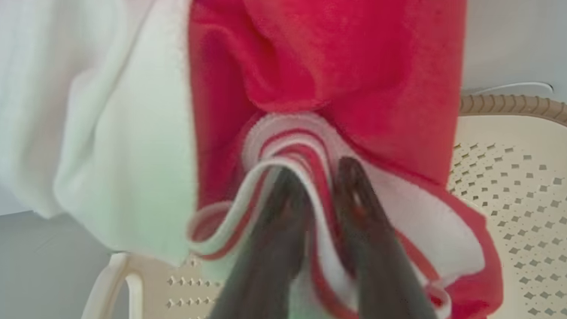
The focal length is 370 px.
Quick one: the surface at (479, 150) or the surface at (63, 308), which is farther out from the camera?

The surface at (63, 308) is further.

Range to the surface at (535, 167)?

Around 21.5 cm.

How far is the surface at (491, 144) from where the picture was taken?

23.3 cm.

